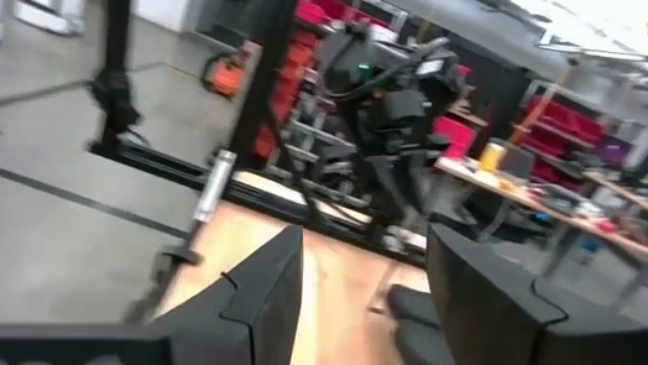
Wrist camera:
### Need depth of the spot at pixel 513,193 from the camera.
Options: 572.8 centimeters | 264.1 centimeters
264.1 centimeters

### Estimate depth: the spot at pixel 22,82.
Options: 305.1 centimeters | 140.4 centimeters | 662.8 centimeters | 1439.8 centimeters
305.1 centimeters

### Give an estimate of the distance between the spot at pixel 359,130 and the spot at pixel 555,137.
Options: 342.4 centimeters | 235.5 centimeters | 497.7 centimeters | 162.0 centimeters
497.7 centimeters

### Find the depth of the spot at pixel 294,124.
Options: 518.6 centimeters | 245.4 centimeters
245.4 centimeters

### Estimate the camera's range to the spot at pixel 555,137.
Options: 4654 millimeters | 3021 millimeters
4654 millimeters

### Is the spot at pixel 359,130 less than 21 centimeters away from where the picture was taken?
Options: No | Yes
No

